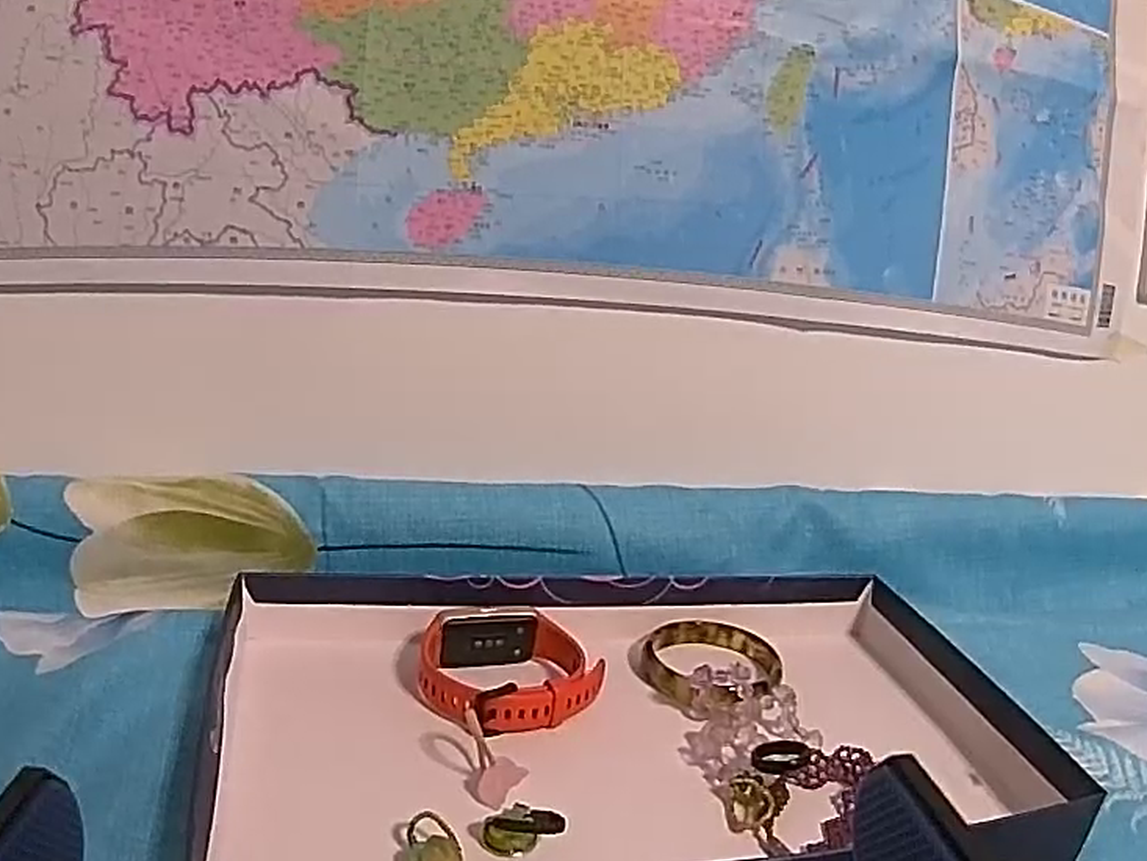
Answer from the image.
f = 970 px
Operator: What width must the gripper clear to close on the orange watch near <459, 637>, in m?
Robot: 0.070 metres
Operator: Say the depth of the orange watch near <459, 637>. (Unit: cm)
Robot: 38.6 centimetres
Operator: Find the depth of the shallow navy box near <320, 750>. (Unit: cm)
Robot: 33.0 centimetres
